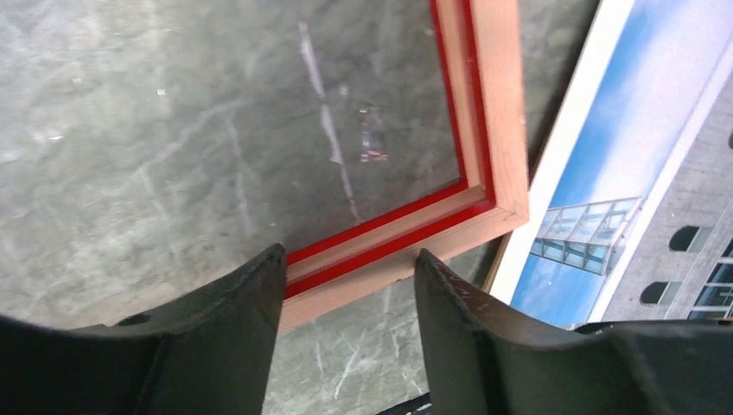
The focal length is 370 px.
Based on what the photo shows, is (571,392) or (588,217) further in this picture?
(588,217)

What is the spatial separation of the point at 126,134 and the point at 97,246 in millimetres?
45

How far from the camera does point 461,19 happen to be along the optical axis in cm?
12.7

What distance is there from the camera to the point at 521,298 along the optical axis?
195mm

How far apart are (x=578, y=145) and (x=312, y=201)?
0.388ft

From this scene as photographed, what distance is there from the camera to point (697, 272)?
0.753ft

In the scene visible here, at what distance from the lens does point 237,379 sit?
0.092 metres

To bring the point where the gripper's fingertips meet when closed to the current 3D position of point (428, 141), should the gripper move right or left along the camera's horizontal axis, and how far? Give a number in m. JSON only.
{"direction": "right", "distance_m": 0.032}

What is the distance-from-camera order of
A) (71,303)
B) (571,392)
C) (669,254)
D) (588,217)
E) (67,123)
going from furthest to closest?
1. (669,254)
2. (588,217)
3. (71,303)
4. (67,123)
5. (571,392)

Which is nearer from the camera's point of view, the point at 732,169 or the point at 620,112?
the point at 620,112

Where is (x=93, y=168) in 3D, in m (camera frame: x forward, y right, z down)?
(0.121, -0.089, -0.014)

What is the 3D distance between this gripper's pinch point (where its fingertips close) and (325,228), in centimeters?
1.6

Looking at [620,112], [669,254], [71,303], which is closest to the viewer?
[71,303]

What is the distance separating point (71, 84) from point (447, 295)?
0.406ft

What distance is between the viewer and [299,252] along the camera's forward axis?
0.158 m

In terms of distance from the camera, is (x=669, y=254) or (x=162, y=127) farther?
(x=669, y=254)

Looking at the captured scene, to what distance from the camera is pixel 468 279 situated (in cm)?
19.5

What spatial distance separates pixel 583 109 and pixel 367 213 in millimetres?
101

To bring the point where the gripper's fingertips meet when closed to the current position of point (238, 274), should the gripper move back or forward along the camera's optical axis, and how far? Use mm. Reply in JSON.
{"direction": "back", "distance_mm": 40}

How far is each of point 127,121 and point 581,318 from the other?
9.56 inches

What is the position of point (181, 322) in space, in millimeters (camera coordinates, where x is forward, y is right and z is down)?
(74, -37, 22)

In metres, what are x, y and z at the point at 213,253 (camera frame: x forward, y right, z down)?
(0.148, -0.060, 0.017)

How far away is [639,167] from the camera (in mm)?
178

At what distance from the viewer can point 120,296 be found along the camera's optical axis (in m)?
0.145

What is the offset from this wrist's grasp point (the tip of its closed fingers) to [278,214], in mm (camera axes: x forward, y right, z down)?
(-1, -28, -15)

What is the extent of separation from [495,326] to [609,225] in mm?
154

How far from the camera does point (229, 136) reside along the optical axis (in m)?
0.129
